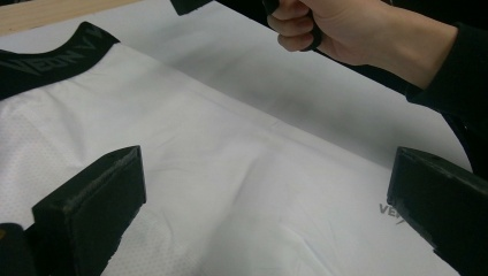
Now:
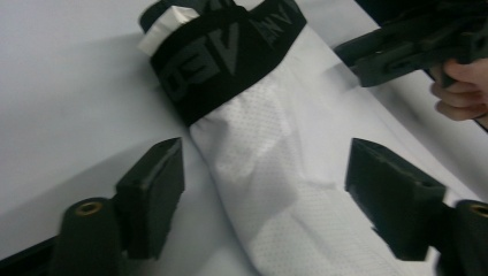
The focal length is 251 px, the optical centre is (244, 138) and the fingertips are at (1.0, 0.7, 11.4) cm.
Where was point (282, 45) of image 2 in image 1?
[73, 68]
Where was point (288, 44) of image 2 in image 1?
[87, 66]
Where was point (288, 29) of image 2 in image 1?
[91, 54]
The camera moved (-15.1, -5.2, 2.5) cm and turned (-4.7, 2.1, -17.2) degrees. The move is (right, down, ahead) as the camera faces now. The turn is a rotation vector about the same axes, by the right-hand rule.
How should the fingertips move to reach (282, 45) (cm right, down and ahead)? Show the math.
In image 1: (73, 68)
Lens distortion: small
Without the rotation = (73, 68) rotated by (4.7, -2.1, 17.2) degrees = (86, -9)
Disparity in x = 86 - 282 = -196 px
Pixels from centre = 86 - 244 = -158 px
Depth = (focal length × move right - pixels from centre × move ahead) / disparity = (251 × (-15.1) - (-158) × 2.5) / (-196) = (-3790.1 - (-395)) / (-196) = -3395.1 / (-196) = 17.3 cm
Right of the camera = (x - centre x) × depth / focal length = (282 - 244) × 17.3 / 251 = 2.6 cm
Down from the camera = (y - centre y) × depth / focal length = (45 - 138) × 17.3 / 251 = -6.4 cm
From the fingertips = (right, down, depth) - fingertips = (2.6, -6.4, 17.3) - (1.0, 0.7, 11.4) = (1.6, -7.1, 5.9) cm
Is that point where the fingertips would close? no
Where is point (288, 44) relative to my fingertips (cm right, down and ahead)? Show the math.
In image 1: (87, 66)
Lens distortion: small
Without the rotation = (87, 66) rotated by (4.7, -2.1, 17.2) degrees = (102, -6)
Disparity in x = 102 - 288 = -186 px
Pixels from centre = 102 - 244 = -142 px
Depth = (focal length × move right - pixels from centre × move ahead) / disparity = (251 × (-15.1) - (-142) × 2.5) / (-186) = (-3790.1 - (-355)) / (-186) = -3435.1 / (-186) = 18.5 cm
Right of the camera = (x - centre x) × depth / focal length = (288 - 244) × 18.5 / 251 = 3.2 cm
Down from the camera = (y - centre y) × depth / focal length = (44 - 138) × 18.5 / 251 = -6.9 cm
From the fingertips = (right, down, depth) - fingertips = (3.2, -6.9, 18.5) - (1.0, 0.7, 11.4) = (2.2, -7.6, 7.1) cm
Is that point where the fingertips would close? no
